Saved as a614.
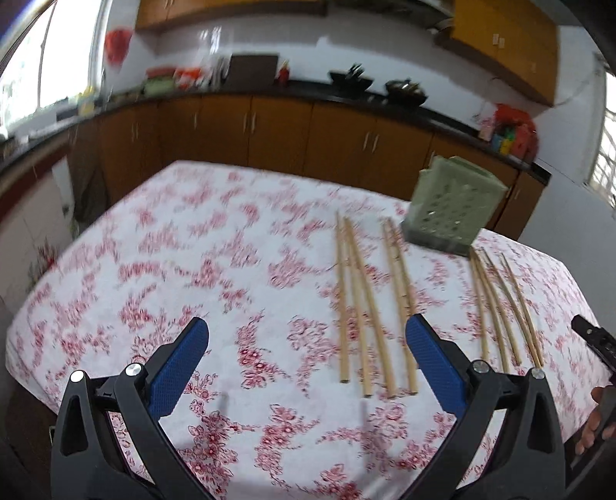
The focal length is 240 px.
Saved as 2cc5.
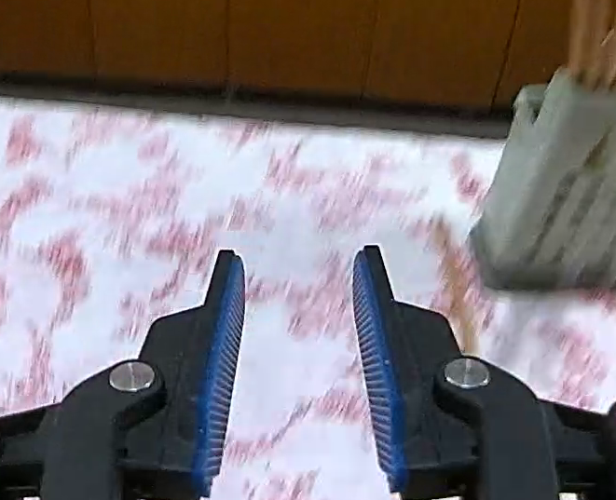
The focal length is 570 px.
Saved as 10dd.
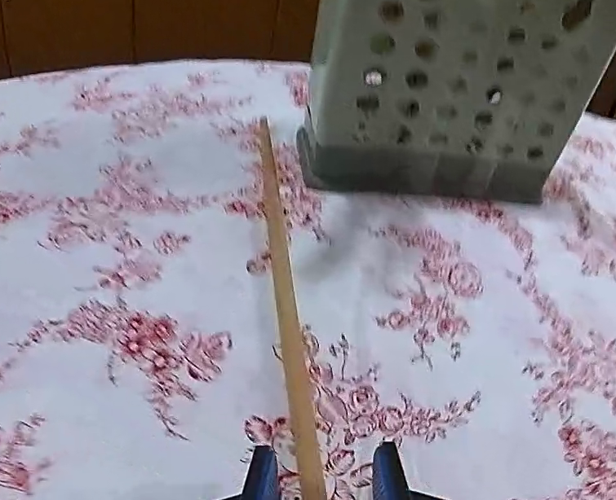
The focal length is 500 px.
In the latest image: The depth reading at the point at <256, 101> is 1 ft.
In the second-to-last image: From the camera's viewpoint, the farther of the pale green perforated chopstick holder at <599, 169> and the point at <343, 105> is the point at <343, 105>.
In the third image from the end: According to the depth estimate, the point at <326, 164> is 5 ft from the camera.
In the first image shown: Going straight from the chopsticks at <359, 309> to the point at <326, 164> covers 4 ft.
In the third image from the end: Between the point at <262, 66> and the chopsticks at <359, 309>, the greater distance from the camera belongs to the point at <262, 66>.
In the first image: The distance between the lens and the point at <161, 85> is 4 ft.
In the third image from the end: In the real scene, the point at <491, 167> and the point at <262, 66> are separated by 6 ft, point to point.
